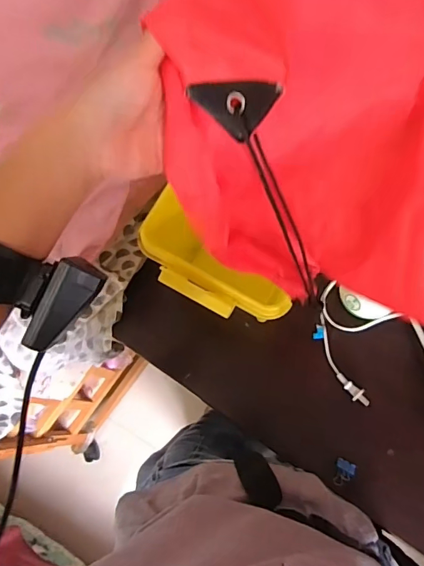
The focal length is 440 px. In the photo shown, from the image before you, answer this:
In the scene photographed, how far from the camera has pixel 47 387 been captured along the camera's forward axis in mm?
840

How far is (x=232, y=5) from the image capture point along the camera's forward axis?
0.896 ft

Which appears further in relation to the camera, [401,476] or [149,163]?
[401,476]

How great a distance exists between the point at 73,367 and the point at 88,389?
270 millimetres

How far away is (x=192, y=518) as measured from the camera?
329 millimetres

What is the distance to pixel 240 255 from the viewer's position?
16.44 inches

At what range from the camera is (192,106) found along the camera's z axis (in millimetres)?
312

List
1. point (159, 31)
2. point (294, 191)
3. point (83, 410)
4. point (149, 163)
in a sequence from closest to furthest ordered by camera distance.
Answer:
point (159, 31), point (149, 163), point (294, 191), point (83, 410)

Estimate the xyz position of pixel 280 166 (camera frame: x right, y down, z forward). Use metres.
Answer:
(0.065, -0.106, 0.423)

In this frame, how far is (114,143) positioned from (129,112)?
22mm

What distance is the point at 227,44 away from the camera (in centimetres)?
28.4

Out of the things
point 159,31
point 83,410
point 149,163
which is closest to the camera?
point 159,31

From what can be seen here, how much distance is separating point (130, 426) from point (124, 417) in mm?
35

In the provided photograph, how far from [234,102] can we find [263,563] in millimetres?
289

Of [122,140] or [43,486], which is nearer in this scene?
[122,140]

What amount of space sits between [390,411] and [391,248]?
350mm

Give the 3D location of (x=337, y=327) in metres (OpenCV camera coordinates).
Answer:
(0.186, 0.069, 0.641)

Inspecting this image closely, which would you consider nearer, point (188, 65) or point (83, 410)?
point (188, 65)

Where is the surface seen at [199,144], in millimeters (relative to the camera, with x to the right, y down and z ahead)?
(-8, -93, 318)

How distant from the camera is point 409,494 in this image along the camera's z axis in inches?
22.40

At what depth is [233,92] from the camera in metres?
0.301

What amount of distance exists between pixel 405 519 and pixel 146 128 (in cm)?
57.7

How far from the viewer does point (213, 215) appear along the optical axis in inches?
13.51
